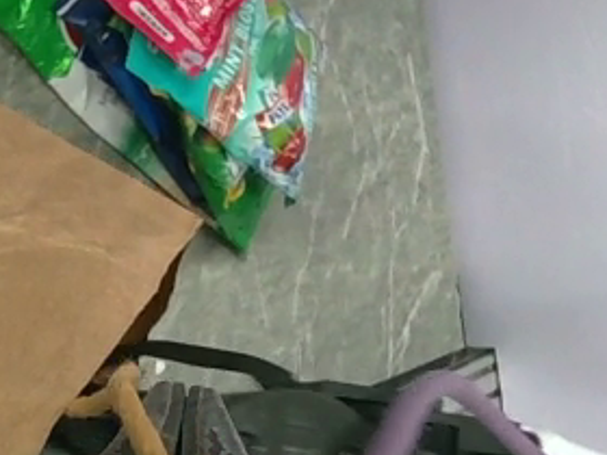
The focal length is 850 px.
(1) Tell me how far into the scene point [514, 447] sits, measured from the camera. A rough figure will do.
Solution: 29 centimeters.
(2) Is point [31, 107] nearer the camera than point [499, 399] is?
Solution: Yes.
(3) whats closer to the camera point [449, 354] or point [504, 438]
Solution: Point [504, 438].
